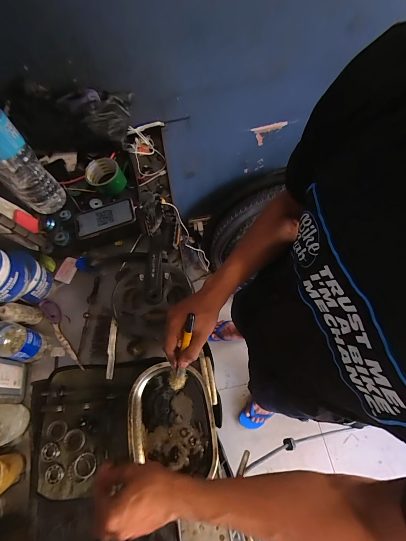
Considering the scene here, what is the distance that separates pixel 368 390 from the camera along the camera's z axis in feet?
0.79

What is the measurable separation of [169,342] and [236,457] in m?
1.07

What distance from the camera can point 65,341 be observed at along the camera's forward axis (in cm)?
58.8

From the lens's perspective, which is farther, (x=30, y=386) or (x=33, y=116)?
(x=33, y=116)

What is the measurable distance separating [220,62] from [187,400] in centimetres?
79.1

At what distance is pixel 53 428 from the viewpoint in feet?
1.64

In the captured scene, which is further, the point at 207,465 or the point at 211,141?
the point at 211,141

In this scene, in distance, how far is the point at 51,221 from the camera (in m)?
0.66

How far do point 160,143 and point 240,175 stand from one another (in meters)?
0.40

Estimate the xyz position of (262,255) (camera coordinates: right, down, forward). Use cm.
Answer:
(10.8, -2.8, 47.7)

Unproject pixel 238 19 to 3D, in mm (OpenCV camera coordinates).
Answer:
(76, -536, 560)

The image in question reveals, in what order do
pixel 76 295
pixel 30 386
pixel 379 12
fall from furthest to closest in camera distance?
pixel 379 12 > pixel 76 295 > pixel 30 386

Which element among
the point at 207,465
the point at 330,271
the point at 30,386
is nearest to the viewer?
the point at 330,271

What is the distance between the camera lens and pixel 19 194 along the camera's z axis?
614mm

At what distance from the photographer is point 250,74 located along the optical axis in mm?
758

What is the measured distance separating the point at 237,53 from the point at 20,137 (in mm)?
548

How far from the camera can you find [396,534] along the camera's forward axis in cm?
26.0

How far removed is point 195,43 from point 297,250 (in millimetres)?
513

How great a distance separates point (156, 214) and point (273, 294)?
1.095 feet

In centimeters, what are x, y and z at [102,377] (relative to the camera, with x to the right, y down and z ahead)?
(-21.1, 22.6, 55.2)

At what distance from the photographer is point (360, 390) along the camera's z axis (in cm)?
25.2

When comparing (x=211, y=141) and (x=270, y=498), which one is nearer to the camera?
(x=270, y=498)

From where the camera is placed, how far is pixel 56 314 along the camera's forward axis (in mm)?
623
